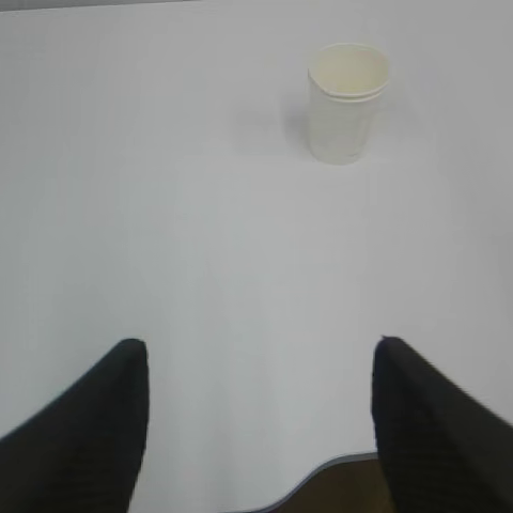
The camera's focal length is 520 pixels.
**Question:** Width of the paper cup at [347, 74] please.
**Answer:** 5.7 centimetres

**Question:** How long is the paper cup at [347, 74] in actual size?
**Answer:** 10.3 centimetres

